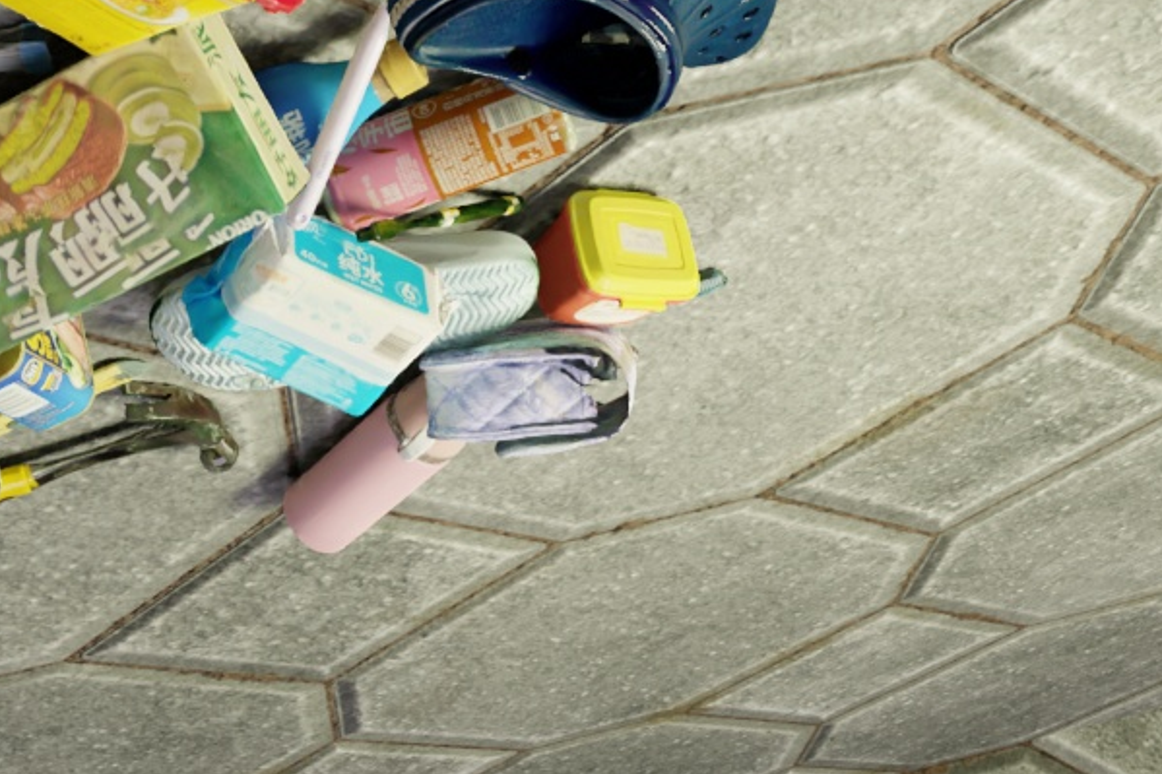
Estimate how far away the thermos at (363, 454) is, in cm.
133.5
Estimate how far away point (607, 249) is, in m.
1.125
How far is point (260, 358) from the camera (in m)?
1.068
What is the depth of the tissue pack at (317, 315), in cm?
101.6
